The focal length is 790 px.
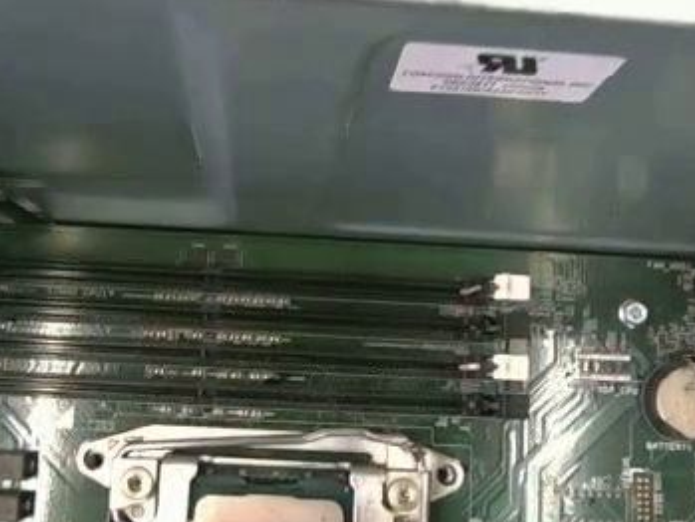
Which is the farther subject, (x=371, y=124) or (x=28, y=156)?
(x=28, y=156)

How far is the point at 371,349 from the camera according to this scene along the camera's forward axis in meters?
0.214

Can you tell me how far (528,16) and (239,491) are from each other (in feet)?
0.515

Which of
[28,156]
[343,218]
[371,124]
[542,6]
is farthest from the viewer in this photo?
[343,218]

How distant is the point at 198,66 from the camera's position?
0.116 m

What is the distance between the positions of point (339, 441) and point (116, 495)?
6.0cm

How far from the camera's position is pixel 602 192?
0.174 m

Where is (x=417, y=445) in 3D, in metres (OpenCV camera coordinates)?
(0.018, 0.049, 0.210)

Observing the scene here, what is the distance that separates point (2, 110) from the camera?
14.1cm

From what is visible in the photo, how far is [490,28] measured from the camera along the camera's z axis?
0.102m

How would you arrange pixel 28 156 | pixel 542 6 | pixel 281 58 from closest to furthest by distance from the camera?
pixel 542 6
pixel 281 58
pixel 28 156

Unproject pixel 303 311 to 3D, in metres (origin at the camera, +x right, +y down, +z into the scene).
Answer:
(-0.012, 0.014, 0.214)

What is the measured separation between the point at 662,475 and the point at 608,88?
14.0 centimetres

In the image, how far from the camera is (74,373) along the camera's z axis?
0.206 meters

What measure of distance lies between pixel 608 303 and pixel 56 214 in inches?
6.10

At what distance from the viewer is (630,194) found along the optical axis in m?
0.175

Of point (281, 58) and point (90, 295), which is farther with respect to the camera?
point (90, 295)

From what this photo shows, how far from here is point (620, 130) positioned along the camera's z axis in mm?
137

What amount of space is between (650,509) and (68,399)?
160 mm

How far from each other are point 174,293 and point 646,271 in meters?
0.132

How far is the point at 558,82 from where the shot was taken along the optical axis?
11.8 cm

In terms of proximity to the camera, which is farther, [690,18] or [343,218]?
[343,218]

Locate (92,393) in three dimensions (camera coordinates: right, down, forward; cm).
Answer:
(-6.8, 3.5, 20.6)
